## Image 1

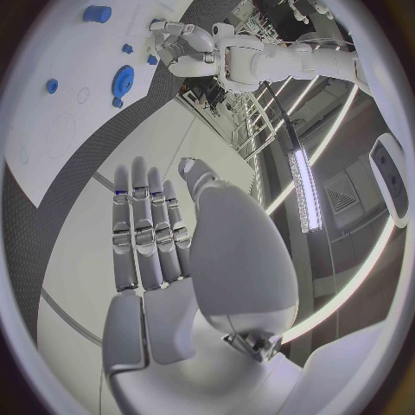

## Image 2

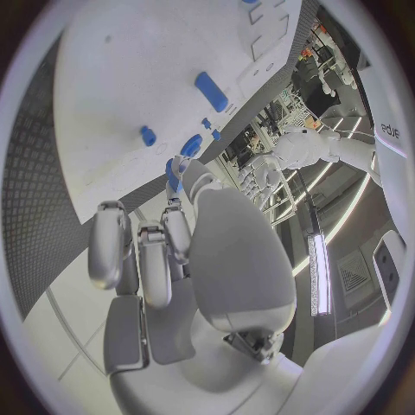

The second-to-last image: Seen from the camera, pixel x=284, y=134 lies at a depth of 2.145 m.
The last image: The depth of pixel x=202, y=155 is 0.454 m.
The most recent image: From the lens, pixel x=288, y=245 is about 2.117 m away.
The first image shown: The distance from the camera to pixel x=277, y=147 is 2.273 m.
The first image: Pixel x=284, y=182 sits 2.016 m from the camera.
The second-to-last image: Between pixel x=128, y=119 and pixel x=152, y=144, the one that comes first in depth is pixel x=128, y=119.
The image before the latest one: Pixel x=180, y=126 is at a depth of 1.062 m.
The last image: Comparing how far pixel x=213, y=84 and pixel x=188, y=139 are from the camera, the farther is pixel x=188, y=139.
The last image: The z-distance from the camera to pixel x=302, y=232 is 1.930 m.
